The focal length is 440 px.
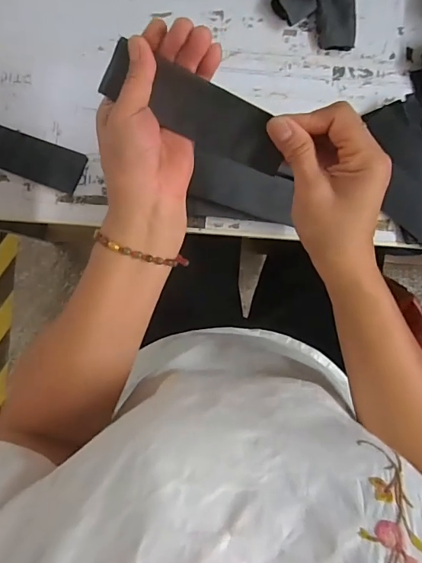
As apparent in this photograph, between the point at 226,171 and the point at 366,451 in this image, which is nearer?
the point at 366,451

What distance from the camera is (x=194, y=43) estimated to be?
29.6cm

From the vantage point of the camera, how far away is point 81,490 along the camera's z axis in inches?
8.94

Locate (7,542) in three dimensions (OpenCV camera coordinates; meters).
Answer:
(-0.096, 0.123, 0.216)

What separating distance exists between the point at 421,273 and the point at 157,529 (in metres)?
1.269

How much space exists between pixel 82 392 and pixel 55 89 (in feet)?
1.121

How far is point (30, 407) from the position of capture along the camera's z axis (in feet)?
1.070

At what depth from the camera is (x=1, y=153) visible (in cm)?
47.2

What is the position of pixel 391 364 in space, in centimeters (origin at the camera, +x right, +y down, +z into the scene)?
(13.6, 6.2, 33.9)

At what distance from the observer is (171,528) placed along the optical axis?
0.211 meters

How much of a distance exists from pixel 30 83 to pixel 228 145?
0.957ft

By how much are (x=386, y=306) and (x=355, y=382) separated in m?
0.074

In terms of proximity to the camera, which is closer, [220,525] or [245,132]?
[220,525]

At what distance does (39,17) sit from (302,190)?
15.45 inches

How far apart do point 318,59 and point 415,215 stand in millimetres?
209

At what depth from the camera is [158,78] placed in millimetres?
319

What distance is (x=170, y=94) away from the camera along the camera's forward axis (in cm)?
32.5

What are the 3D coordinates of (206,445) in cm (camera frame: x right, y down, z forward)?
(-0.3, 8.9, 24.7)

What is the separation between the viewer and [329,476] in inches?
9.54

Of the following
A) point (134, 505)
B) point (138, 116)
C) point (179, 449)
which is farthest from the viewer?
point (138, 116)

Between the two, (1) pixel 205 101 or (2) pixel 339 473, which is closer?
(2) pixel 339 473

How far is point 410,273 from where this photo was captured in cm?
126.6

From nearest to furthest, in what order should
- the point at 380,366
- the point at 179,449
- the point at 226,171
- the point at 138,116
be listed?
the point at 179,449 → the point at 138,116 → the point at 380,366 → the point at 226,171
